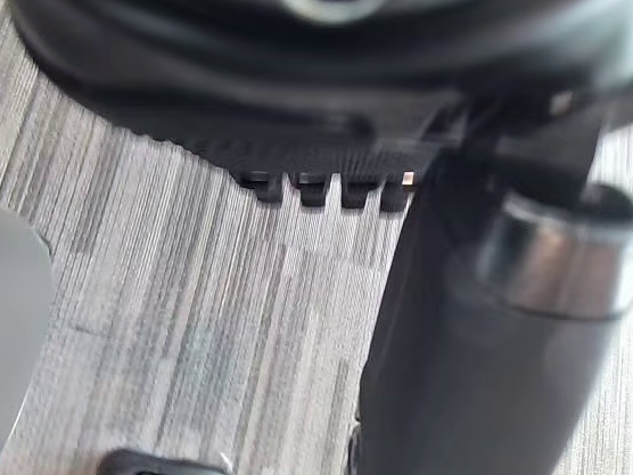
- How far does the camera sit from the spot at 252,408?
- 53.0 cm
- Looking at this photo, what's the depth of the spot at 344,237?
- 57.8 cm
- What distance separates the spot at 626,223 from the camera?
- 4.1 cm
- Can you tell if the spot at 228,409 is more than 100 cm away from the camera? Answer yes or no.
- No
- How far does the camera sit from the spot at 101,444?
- 48.7 cm
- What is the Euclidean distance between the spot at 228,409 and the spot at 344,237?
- 32.2 cm
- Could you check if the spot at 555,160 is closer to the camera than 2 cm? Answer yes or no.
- No
